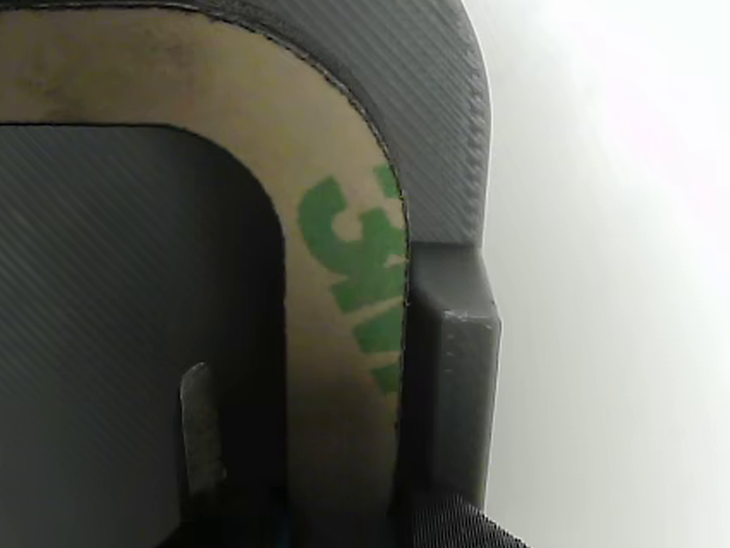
How far would I have to move to get from the spot at pixel (x=708, y=462) to the spot at pixel (x=406, y=0) in a straight line? Use cm. Round it. Number only. -> 12
How far would I have to move to get from the spot at pixel (x=445, y=16) to the spot at pixel (x=560, y=256) in a straight line? Use cm. Round it. Number only. -> 7
How far would I have to move to get from the spot at pixel (x=529, y=416) to the spot at pixel (x=438, y=179) in a straight line? Use cm. Round it. Number only. -> 8
